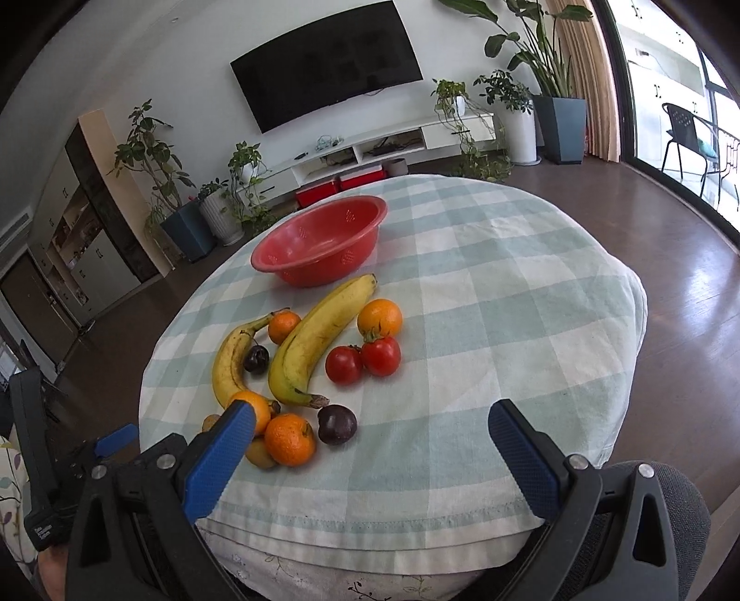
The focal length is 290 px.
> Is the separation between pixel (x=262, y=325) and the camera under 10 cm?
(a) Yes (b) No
b
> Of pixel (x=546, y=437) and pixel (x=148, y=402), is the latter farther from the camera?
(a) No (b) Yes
b
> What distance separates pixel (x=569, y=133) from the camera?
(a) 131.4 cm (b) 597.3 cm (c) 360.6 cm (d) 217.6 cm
a
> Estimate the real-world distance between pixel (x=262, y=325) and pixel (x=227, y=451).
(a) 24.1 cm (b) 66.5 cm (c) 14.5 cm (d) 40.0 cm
a
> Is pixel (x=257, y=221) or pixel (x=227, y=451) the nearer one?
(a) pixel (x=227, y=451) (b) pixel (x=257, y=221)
a
